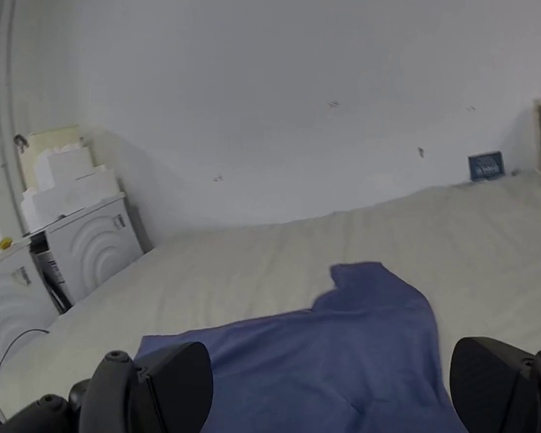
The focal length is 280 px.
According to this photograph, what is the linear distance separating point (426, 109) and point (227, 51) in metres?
0.970

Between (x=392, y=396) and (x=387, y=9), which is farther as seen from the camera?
(x=387, y=9)

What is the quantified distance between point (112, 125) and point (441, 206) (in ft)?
5.976

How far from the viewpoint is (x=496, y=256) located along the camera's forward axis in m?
0.486

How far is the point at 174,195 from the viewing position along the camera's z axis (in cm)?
155.3

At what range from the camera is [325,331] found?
1.594 ft

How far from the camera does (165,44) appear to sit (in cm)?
129.3

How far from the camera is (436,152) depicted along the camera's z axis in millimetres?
1067

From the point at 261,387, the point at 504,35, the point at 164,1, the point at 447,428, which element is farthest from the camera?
the point at 164,1

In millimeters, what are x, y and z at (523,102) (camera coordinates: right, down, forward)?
(1128, -545, 844)

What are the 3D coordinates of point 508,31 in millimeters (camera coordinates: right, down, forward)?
(1029, -876, 762)

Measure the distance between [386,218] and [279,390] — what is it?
0.727 metres

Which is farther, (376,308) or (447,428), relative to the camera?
(376,308)

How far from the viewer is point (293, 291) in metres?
0.671

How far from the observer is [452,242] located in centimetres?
62.1

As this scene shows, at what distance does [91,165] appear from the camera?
1395 mm

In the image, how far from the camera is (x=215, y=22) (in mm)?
1182

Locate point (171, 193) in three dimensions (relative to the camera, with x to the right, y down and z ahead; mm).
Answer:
(-572, -125, 1555)

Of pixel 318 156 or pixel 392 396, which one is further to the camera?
pixel 318 156

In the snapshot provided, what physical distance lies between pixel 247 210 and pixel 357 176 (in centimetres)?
57.5

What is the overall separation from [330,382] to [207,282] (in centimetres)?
57.3

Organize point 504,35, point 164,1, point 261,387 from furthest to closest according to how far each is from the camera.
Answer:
point 164,1 → point 504,35 → point 261,387

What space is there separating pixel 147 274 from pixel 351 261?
82.6 centimetres
